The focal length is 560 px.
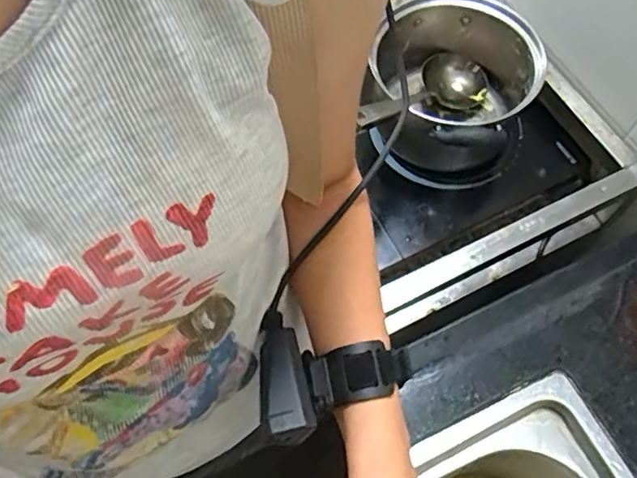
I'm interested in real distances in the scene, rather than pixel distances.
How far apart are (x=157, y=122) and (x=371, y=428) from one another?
9.20 inches

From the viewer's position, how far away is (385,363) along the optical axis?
0.359m

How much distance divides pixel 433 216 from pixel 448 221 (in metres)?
0.019

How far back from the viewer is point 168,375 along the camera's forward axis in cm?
33.2

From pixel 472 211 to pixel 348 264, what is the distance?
1.153 ft

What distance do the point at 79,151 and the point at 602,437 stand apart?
48.5 centimetres

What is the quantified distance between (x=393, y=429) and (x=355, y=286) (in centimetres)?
9.6

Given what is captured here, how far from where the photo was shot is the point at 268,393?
361mm

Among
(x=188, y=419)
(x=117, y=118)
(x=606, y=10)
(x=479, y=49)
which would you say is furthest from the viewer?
(x=479, y=49)

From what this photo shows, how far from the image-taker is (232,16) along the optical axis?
188 mm

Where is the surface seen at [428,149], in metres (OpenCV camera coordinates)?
(0.138, -0.112, 0.699)

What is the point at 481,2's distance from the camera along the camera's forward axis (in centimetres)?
65.4

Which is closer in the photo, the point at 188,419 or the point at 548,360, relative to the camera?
the point at 188,419

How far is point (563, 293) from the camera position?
54.3 centimetres

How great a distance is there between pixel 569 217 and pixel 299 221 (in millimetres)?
347

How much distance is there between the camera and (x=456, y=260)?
1.953 ft

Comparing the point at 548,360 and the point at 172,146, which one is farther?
the point at 548,360

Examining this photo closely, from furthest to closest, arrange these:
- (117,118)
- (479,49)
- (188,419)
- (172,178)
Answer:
(479,49) > (188,419) > (172,178) > (117,118)

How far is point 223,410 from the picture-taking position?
409mm

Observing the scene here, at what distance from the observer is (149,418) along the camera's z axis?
1.165 feet

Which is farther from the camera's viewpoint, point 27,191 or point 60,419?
point 60,419

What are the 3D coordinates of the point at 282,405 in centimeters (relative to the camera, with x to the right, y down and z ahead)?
(-2.2, 10.3, 35.4)

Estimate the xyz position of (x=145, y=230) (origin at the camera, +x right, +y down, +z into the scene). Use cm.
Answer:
(-6.8, -0.3, 22.3)
